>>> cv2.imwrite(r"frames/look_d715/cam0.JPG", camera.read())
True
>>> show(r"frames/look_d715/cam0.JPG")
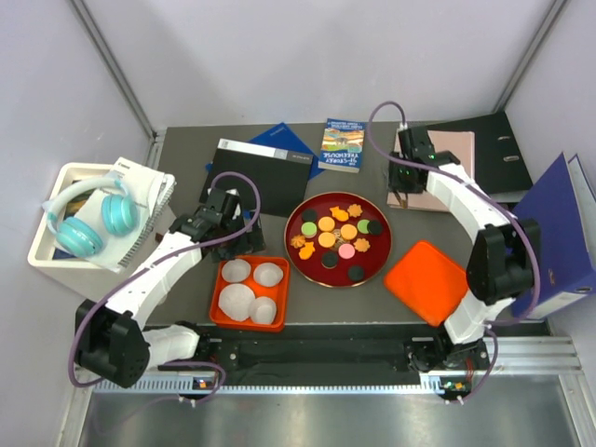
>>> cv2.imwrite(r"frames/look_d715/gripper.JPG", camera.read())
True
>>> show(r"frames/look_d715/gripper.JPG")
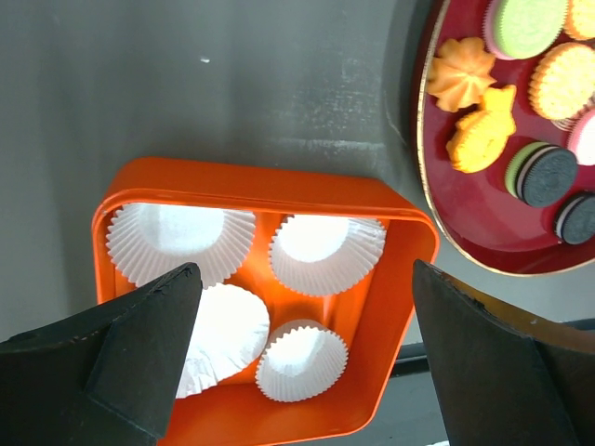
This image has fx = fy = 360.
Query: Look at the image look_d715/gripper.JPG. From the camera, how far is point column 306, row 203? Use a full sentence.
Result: The estimated depth of point column 306, row 203 from the camera is 7.3 inches.
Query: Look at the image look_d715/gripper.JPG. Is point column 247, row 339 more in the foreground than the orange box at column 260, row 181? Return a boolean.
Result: False
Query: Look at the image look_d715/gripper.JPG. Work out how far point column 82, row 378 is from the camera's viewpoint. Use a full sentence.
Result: The range from the camera to point column 82, row 378 is 2.8 inches.
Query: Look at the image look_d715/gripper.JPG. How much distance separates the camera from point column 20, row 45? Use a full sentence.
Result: Point column 20, row 45 is at a depth of 6.6 inches.
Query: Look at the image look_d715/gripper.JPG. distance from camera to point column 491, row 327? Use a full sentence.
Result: Relative to the camera, point column 491, row 327 sits at a depth of 3.3 inches.
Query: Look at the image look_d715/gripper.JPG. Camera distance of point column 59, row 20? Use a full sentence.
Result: The distance between the camera and point column 59, row 20 comes out to 6.6 inches.
